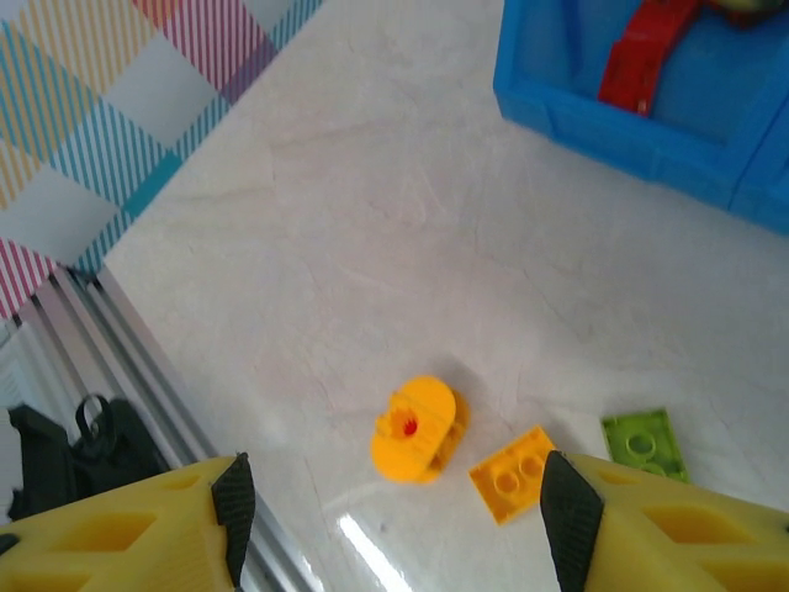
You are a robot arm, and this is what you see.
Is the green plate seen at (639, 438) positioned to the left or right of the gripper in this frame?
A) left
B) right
B
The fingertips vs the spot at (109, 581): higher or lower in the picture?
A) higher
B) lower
A
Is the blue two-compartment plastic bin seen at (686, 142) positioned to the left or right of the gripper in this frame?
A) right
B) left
A
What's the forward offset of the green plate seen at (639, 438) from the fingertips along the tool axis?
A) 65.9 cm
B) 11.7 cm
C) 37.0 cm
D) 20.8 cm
B
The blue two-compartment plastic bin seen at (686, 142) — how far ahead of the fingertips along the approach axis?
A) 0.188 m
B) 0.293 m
A
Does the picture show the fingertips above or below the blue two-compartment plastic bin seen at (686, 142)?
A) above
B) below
B
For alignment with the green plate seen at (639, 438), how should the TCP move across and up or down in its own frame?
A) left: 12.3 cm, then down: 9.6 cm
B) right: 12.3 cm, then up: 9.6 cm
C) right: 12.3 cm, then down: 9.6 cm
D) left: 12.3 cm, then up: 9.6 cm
C
